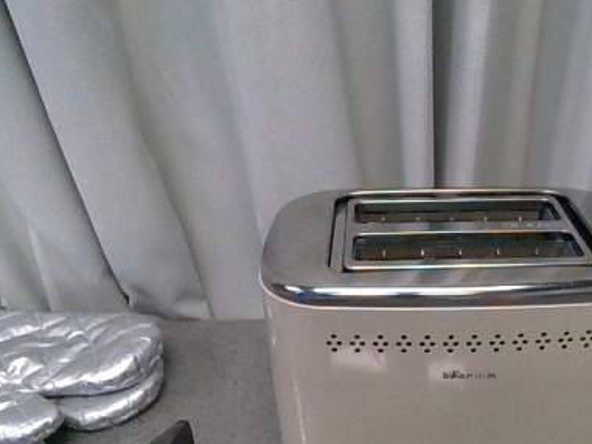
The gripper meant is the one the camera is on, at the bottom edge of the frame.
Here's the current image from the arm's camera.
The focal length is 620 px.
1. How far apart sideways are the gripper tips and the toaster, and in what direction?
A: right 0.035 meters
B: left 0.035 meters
A
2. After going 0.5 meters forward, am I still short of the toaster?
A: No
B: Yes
A
